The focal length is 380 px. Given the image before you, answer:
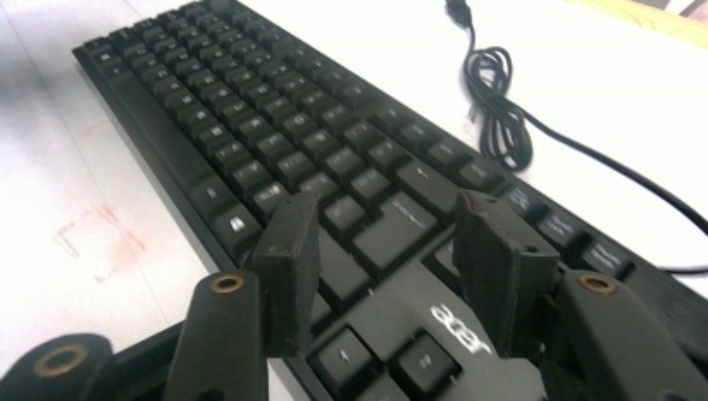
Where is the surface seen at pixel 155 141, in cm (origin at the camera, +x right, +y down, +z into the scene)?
(-10.6, -3.1, 19.8)

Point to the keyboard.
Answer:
(274, 105)

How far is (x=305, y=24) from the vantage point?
1.021 ft

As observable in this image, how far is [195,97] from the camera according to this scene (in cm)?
22.8

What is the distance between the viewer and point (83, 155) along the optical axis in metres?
0.22

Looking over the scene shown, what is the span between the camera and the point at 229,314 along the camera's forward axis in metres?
0.06

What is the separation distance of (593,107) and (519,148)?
9.5 centimetres

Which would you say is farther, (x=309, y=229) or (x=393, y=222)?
(x=393, y=222)

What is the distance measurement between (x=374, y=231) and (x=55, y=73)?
28.2 centimetres

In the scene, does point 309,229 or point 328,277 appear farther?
point 328,277

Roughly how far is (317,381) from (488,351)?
0.191 feet

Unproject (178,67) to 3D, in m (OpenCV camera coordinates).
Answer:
(-0.113, -0.085, 0.239)

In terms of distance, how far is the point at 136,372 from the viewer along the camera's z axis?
0.06 meters

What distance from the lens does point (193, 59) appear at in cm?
24.5

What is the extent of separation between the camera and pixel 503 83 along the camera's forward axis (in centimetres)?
23.7

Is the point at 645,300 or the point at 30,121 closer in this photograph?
the point at 645,300

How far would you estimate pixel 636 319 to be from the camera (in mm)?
59

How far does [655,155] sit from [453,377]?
0.600 feet

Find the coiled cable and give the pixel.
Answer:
(496, 114)
